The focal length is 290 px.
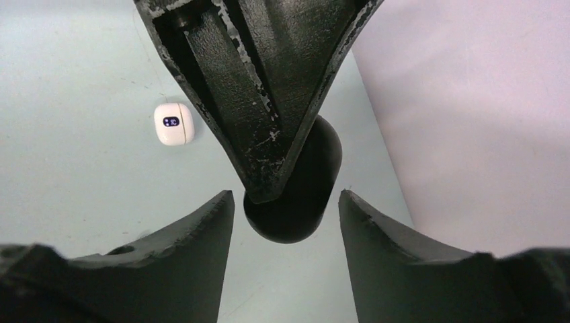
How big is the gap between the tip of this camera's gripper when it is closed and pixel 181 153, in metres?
0.261

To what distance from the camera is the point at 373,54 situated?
569 mm

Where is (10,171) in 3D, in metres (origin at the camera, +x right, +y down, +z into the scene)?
(-0.271, 0.009, 0.280)

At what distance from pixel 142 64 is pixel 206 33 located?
0.334 meters

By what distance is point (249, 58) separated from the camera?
0.300 feet

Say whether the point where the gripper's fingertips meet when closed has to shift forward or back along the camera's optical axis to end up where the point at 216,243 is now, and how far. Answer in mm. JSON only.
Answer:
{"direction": "back", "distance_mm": 39}

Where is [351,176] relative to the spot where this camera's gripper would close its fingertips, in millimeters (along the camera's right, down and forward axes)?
(117, 8, 375)

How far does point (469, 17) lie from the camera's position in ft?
1.412

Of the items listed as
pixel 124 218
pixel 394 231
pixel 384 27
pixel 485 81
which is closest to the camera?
pixel 394 231

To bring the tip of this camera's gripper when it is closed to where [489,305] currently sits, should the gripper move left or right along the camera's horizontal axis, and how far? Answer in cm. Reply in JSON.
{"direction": "right", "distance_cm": 3.1}

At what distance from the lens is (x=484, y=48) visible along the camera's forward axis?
42.6cm

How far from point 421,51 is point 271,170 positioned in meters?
0.492

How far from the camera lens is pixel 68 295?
1.61 inches

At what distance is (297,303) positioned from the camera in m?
0.413

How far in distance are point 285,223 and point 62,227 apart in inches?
11.15

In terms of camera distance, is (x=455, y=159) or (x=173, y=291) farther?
(x=455, y=159)

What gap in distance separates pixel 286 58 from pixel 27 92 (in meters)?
0.345

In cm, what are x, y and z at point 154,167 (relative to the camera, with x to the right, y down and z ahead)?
(-16.2, 0.6, 35.0)

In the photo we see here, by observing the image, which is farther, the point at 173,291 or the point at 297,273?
the point at 297,273

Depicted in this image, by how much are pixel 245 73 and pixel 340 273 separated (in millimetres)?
436

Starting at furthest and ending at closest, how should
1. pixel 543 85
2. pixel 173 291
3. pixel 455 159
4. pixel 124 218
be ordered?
pixel 455 159 → pixel 543 85 → pixel 124 218 → pixel 173 291

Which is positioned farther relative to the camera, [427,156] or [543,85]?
[427,156]

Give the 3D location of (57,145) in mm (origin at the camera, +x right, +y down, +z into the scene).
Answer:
(-245, -19, 304)

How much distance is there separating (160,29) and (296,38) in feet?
0.129

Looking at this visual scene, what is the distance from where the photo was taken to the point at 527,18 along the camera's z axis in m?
0.382

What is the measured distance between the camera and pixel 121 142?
337mm

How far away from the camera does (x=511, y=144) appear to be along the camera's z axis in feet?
1.417
